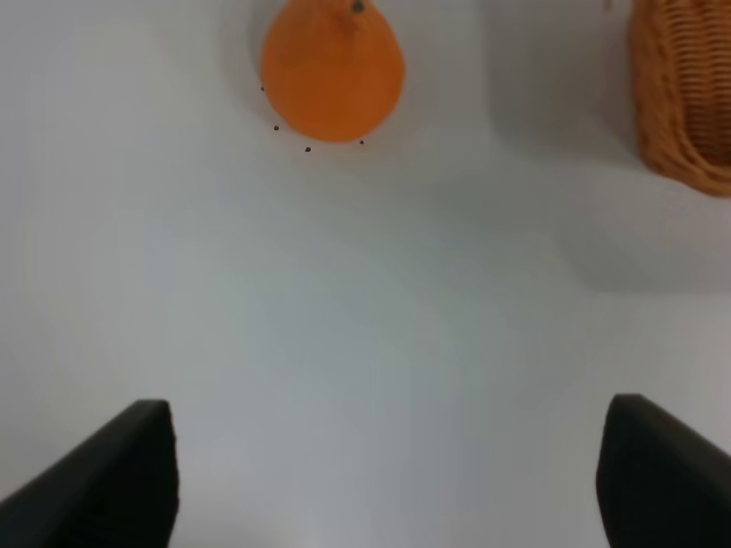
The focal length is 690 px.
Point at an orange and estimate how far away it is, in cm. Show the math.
Position in the image: (332, 71)
Opposite edges: (259, 71), (404, 71)
Size in the image = 404 - 259 = 145 px
Actual size ≈ 8.9 cm
Depth = focal length * actual size / size in the image = 690 * 8.9 / 145 = 42.4 cm
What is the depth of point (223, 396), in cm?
40.5
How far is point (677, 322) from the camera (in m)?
0.43
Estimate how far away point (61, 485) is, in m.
0.09
